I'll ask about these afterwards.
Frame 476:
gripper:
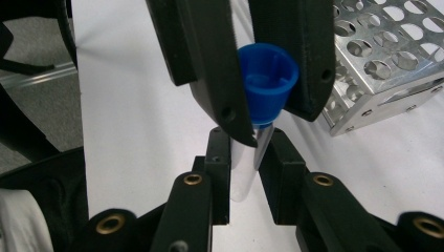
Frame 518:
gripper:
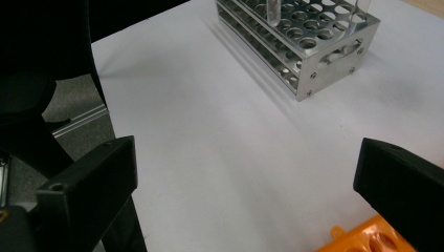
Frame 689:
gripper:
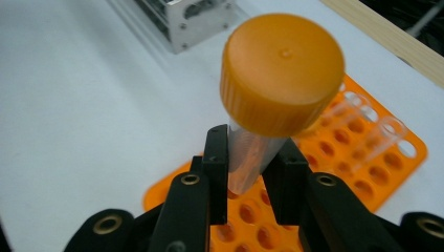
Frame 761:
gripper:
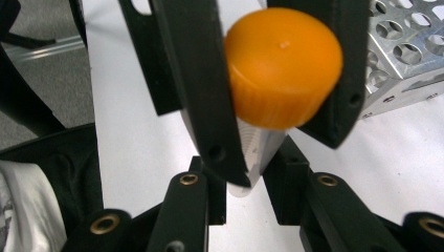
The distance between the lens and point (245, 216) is 0.192 m.
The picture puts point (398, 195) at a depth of 0.193 m.
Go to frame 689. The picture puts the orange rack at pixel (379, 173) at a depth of 0.201 m.
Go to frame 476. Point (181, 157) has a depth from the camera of 0.223 m.
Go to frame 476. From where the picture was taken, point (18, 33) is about 1.299 m away.
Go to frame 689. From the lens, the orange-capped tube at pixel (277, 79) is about 0.043 m away.
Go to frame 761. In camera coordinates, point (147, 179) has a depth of 0.207 m.
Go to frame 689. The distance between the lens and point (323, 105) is 0.043 m.
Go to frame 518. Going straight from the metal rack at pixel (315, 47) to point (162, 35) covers 0.299 m.
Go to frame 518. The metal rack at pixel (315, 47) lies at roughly 0.244 m from the camera.
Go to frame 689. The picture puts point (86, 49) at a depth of 0.301 m.
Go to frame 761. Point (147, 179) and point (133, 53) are 0.147 m apart.
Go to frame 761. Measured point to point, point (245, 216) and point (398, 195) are 0.132 m apart.
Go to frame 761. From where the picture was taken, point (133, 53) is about 0.261 m away.
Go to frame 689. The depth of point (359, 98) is 0.233 m.
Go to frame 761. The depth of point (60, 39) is 1.140 m.
